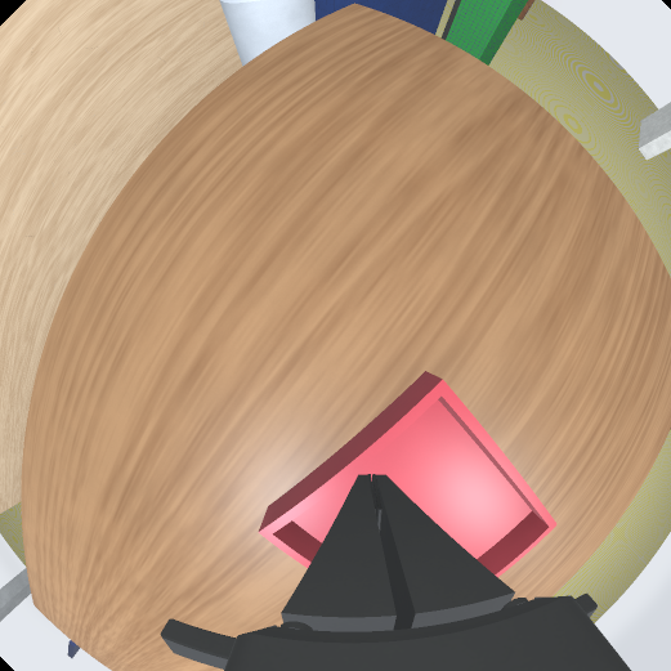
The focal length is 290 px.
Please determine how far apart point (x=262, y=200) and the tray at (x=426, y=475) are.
roughly 17.3 centimeters
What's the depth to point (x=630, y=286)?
roughly 13.9 centimeters
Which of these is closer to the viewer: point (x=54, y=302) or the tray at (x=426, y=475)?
the tray at (x=426, y=475)
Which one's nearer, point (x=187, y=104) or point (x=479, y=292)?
point (x=479, y=292)
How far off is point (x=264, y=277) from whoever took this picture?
roughly 14.1 centimeters
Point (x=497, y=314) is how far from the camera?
roughly 14.1 centimeters
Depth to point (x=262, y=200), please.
roughly 14.0 centimeters
